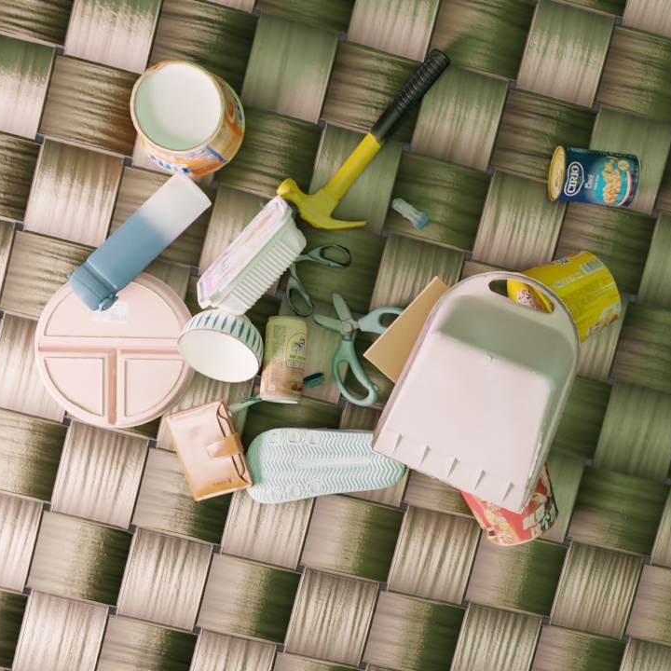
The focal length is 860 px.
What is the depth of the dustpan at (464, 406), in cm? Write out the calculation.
Endpoints: (526, 275), (445, 484)
Actual size ≈ 29.3 cm
Size in pixels = √((526 - 445)² + (484 - 275)²) = 224 px
Depth = focal length × actual size / size in pixels = 860 × 29.3 / 224 = 112.5 cm
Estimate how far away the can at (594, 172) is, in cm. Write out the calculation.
Endpoints: (548, 172), (638, 181)
Actual size ≈ 12.7 cm
Size in pixels = √((638 - 548)² + (181 - 172)²) = 90 px
Depth = focal length × actual size / size in pixels = 860 × 12.7 / 90 = 121.4 cm
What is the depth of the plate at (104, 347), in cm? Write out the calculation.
Endpoints: (37, 368), (192, 369)
Actual size ≈ 21.9 cm
Size in pixels = √((192 - 37)² + (369 - 368)²) = 155 px
Depth = focal length × actual size / size in pixels = 860 × 21.9 / 155 = 121.5 cm
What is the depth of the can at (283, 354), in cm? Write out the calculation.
Endpoints: (289, 316), (279, 403)
Actual size ≈ 12.1 cm
Size in pixels = √((289 - 279)² + (403 - 316)²) = 88 px
Depth = focal length × actual size / size in pixels = 860 × 12.1 / 88 = 118.2 cm
